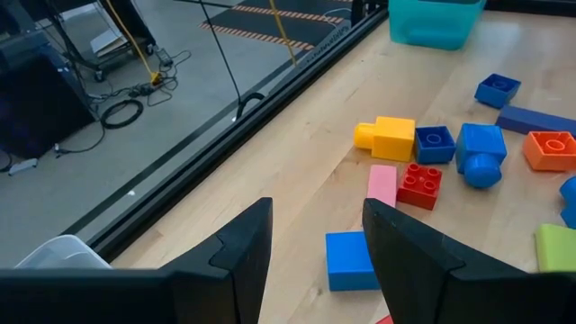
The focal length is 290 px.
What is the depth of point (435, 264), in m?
0.06
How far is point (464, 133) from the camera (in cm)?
27.0
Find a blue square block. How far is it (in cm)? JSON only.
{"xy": [348, 264], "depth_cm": 19.7}
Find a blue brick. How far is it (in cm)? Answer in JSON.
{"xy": [435, 140], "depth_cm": 28.6}
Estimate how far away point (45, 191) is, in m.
1.58
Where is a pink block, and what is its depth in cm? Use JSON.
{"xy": [382, 172], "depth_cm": 27.0}
